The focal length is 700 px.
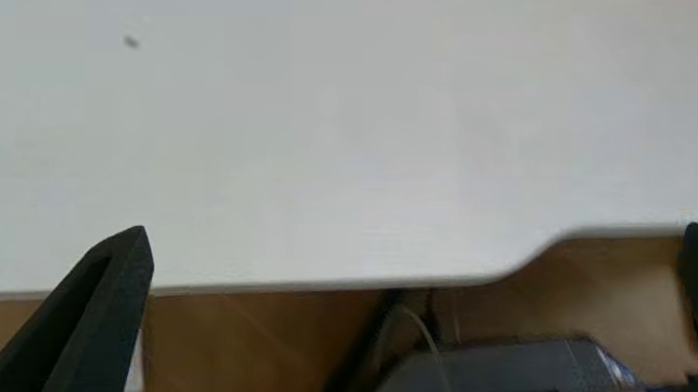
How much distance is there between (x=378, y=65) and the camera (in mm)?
378

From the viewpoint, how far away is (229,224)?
335 mm

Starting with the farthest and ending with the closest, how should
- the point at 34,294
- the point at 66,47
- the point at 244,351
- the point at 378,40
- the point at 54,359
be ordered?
the point at 244,351, the point at 378,40, the point at 66,47, the point at 34,294, the point at 54,359

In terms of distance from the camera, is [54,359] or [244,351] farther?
[244,351]

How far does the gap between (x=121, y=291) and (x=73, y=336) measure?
0.014 metres

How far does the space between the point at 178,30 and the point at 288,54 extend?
5.5cm

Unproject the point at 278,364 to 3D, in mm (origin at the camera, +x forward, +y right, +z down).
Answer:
(957, -97, 234)

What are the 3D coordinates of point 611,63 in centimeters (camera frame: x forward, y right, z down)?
(40.8, 15.1, -7.6)

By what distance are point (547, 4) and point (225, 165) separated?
8.22 inches

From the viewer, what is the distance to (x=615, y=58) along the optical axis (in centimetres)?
41.0

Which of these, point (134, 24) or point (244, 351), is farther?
point (244, 351)

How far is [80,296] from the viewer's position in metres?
0.101

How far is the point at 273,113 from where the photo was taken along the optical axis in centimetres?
35.8

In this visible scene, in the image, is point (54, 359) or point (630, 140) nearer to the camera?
point (54, 359)

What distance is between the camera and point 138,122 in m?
0.344

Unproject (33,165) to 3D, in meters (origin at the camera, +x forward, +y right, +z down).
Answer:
(0.328, -0.144, -0.013)

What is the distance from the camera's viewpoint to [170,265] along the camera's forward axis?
32.4cm

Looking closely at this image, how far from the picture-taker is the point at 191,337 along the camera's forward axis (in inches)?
37.26

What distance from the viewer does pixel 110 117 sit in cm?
34.1

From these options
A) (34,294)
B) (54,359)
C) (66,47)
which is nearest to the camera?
(54,359)

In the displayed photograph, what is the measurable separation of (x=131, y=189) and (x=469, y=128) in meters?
0.174

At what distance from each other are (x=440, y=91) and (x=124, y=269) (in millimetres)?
293

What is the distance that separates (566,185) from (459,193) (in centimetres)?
6.2
